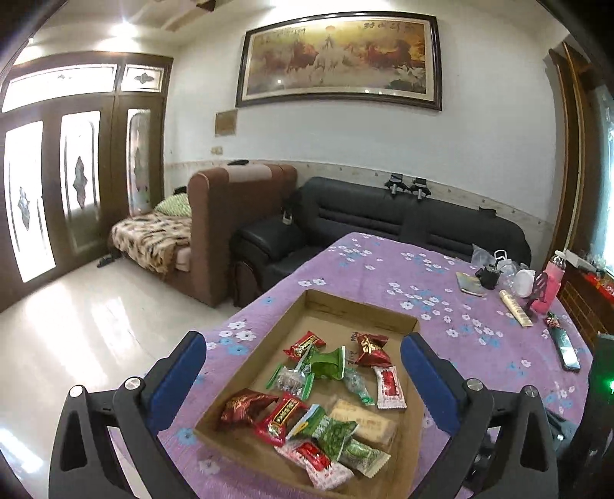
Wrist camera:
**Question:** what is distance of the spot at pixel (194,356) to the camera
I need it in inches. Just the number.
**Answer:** 3.6

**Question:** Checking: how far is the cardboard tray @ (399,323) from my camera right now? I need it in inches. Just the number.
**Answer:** 14.3

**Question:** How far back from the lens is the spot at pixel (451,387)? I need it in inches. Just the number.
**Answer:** 2.5

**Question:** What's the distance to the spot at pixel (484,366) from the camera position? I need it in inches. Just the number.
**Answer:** 11.3

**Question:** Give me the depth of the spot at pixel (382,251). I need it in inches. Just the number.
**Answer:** 27.8

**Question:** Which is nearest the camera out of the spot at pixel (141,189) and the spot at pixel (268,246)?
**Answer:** spot at pixel (268,246)

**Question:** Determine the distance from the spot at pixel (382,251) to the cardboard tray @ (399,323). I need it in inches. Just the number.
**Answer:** 14.9

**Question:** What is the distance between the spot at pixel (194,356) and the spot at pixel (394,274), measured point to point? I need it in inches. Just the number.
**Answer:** 22.2

